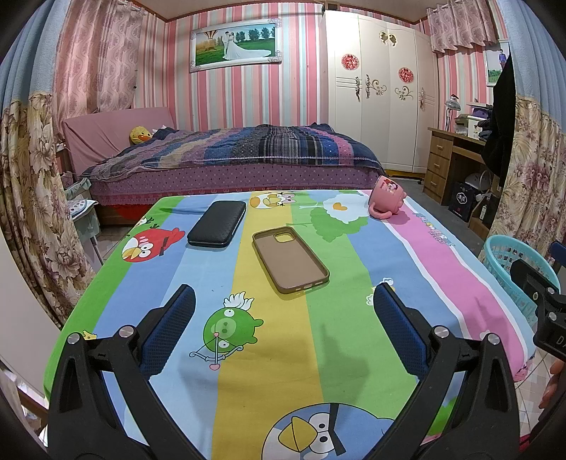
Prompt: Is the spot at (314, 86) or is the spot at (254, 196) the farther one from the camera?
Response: the spot at (314, 86)

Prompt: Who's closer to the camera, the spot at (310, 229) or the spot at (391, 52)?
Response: the spot at (310, 229)

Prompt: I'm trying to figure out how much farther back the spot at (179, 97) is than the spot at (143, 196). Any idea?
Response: 139cm

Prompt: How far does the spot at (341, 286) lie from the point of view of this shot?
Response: 28cm

